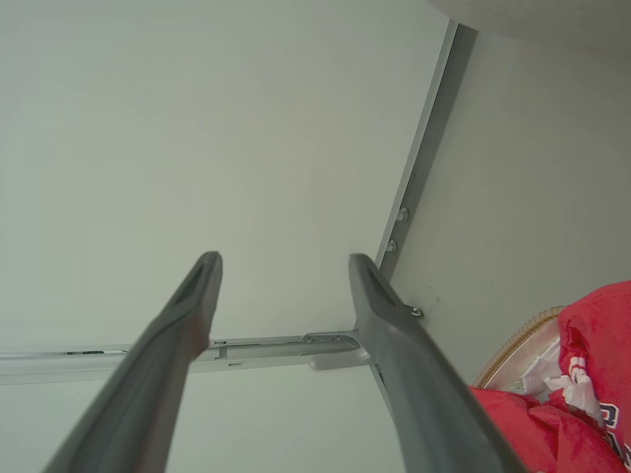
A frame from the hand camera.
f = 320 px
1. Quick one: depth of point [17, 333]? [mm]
709 mm.
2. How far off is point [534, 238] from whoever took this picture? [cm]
54.0 cm.
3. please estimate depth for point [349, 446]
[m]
0.707 m.
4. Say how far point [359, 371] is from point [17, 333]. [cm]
88.3 cm.
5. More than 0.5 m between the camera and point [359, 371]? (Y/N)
Y.
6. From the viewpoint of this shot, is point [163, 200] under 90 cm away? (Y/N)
Y.
